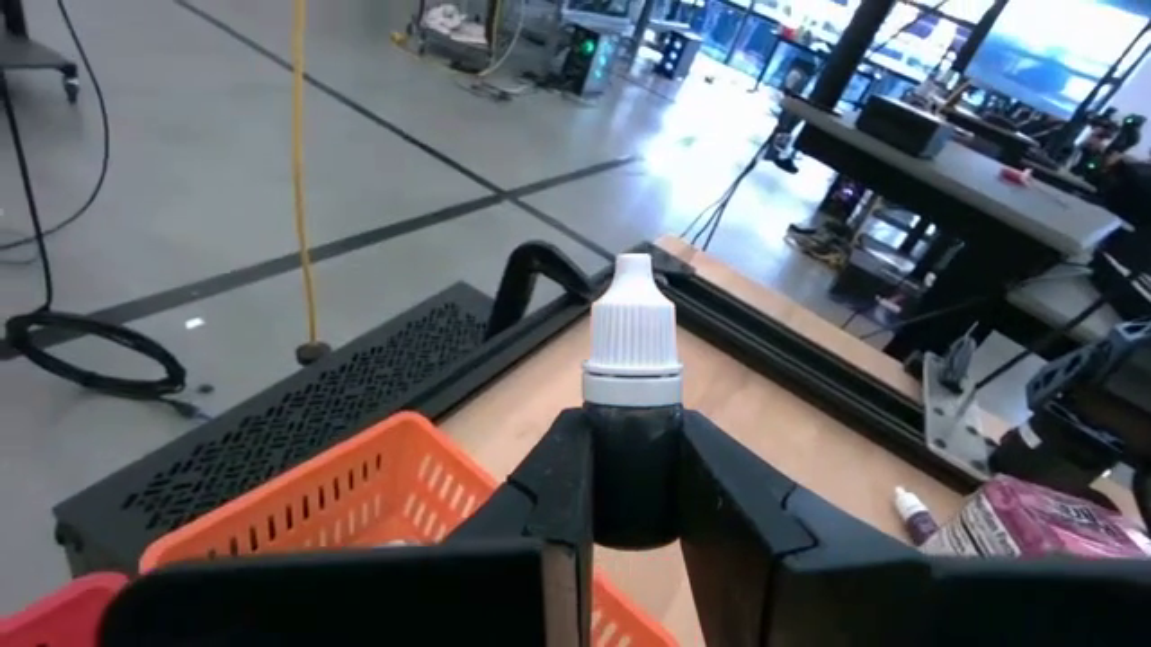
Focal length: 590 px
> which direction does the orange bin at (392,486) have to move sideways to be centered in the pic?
right
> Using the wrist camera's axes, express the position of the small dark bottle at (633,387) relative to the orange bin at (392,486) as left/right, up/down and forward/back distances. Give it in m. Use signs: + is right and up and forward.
+0.094, +0.062, -0.171
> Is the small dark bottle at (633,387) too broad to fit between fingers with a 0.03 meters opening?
no
